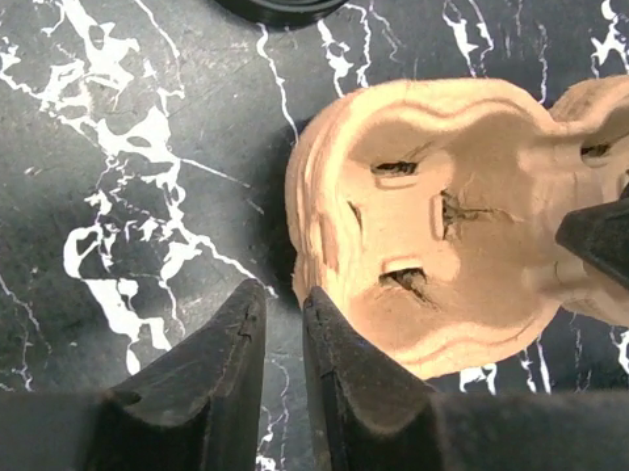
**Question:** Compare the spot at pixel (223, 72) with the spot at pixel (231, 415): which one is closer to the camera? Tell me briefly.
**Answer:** The spot at pixel (231, 415) is closer to the camera.

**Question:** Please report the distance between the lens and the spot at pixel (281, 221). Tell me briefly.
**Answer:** 25.1 centimetres or so.

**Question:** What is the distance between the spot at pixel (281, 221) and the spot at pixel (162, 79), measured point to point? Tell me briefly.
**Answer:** Roughly 7.8 centimetres.

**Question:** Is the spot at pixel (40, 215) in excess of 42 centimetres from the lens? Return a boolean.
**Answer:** false

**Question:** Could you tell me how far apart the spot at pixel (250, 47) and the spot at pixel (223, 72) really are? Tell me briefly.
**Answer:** Roughly 1.6 centimetres.

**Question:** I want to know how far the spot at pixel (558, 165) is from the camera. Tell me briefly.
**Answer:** Around 22.3 centimetres.

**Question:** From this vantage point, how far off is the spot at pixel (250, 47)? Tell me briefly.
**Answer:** Estimated at 23.7 centimetres.

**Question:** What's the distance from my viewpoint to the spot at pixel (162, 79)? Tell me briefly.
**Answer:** Estimated at 22.6 centimetres.

